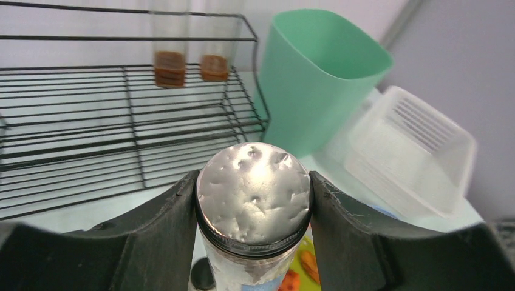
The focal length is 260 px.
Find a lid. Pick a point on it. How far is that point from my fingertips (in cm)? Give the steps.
Where the fingertips would meet: at (256, 179), depth ≈ 14.9 cm
Lid: at (254, 196), depth ≈ 12.1 cm
Ahead = object depth − fingertip depth = 12.1 − 14.9 = -2.8 cm
Right of the fingertips ≈ 0.0 cm
Down from the fingertips ≈ 0.4 cm
Total distance = √(ahead² + right² + down²) = √((-2.8)² + 0.0² + 0.4²) = 2.8 cm
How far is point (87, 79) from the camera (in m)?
0.608
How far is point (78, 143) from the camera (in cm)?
50.4
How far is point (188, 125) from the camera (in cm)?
60.1
